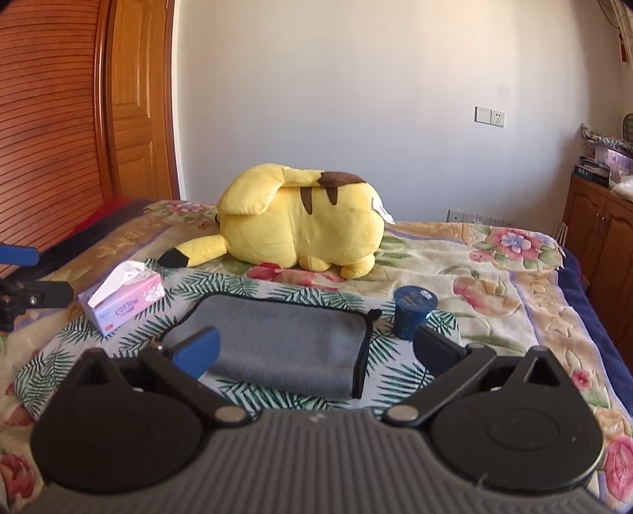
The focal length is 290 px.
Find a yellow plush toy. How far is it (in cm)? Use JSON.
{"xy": [284, 216], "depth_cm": 61.2}
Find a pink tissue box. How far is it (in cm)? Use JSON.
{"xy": [135, 297], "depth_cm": 42.9}
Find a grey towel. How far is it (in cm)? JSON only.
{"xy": [311, 350], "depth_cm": 38.6}
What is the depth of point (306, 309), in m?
0.472
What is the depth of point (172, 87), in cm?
148.0
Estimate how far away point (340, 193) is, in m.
0.592
